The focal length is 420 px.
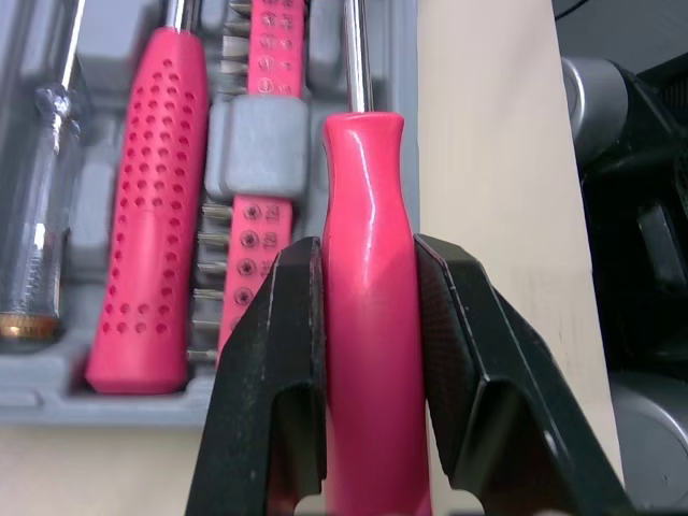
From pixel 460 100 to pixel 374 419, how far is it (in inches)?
4.75

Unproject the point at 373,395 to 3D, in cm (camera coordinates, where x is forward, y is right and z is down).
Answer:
(7.5, 0.5, 2.4)

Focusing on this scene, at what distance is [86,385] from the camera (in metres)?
0.105

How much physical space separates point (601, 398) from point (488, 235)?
6.2 centimetres

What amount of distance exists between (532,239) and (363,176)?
79mm

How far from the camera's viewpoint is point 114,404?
0.327 feet

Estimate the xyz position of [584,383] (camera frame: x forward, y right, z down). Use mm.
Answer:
(133, 76, 40)

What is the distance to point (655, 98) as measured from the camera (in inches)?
11.54

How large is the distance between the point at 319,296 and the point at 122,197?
71mm

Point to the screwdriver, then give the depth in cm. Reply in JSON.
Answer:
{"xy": [367, 183], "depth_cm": 9.1}

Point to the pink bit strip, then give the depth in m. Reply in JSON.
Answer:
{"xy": [259, 227], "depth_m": 0.111}

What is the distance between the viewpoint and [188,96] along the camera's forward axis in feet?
0.392

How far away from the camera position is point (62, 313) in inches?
4.27

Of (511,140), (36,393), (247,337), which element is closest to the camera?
(247,337)

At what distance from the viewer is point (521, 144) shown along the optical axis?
0.151 meters

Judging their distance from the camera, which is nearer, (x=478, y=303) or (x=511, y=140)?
(x=478, y=303)

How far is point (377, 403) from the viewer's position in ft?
0.244

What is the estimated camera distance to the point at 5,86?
0.362ft

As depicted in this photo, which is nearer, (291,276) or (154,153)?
(291,276)

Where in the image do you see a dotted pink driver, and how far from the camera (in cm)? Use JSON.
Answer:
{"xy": [145, 215], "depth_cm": 10.8}
